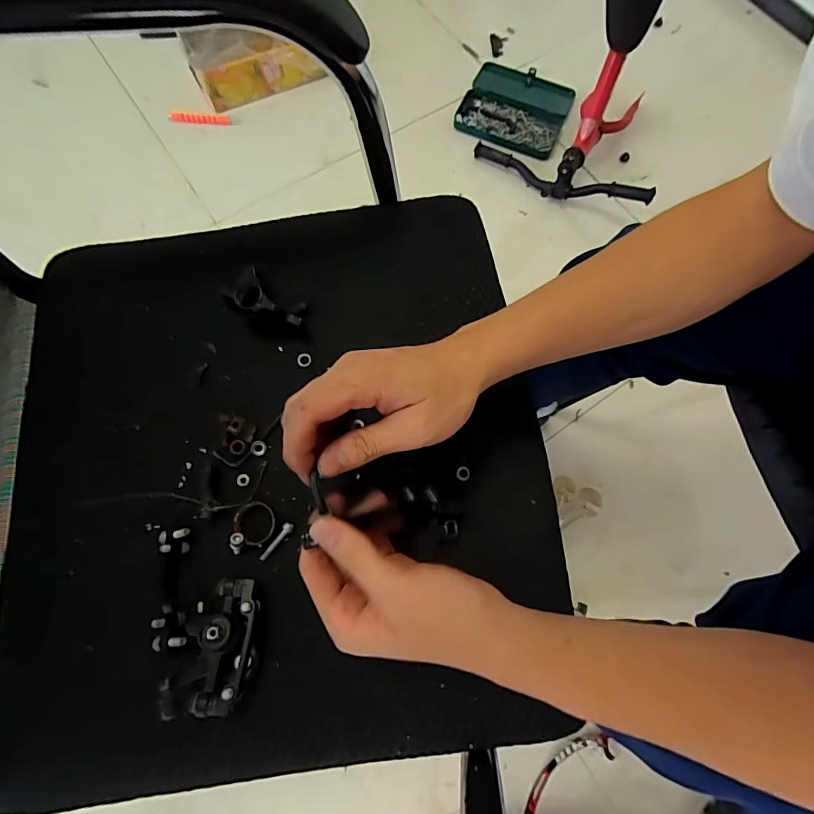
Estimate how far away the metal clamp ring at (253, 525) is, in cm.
33.7
